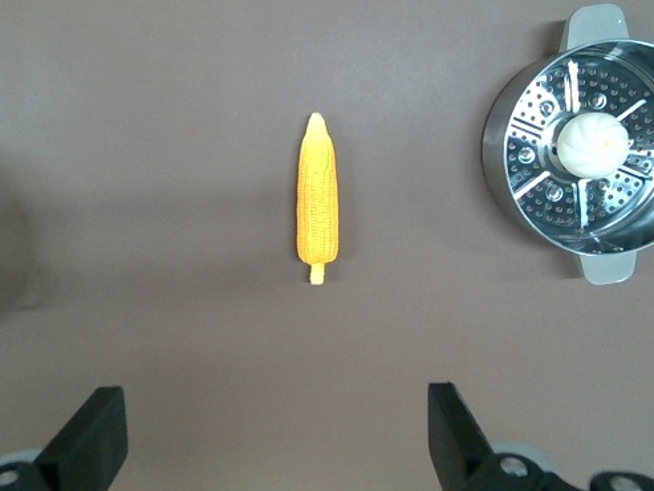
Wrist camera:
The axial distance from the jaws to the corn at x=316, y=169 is 444mm.
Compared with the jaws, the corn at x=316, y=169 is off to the right.
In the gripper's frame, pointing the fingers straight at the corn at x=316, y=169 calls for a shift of 20mm right and 50mm up.
